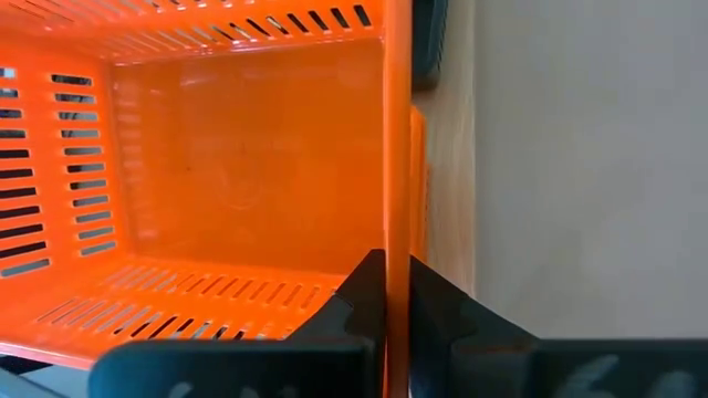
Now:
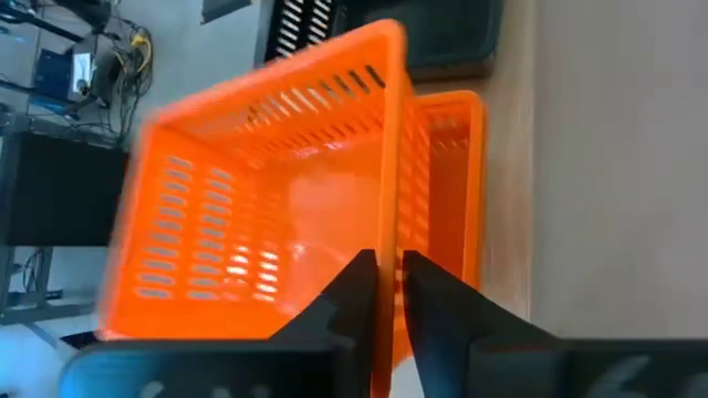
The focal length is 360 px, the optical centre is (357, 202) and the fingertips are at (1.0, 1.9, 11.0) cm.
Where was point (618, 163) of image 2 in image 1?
[552, 166]
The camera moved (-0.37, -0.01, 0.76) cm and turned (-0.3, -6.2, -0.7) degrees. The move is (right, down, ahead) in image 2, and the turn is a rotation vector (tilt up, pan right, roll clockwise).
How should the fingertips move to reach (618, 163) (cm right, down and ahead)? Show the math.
Same point in image 1: (552, 166)
Lens distortion: small, but the point shifts too little to triangulate reliably
Estimated depth: about 21.1 cm
Right of the camera: about 15.6 cm
Down from the camera: about -2.3 cm
Offset = (right, down, depth) - fingertips = (15.6, -2.3, 21.1) - (1.0, 1.9, 11.0) = (14.6, -4.2, 10.1) cm
Would closing now pinch that exact spot? no
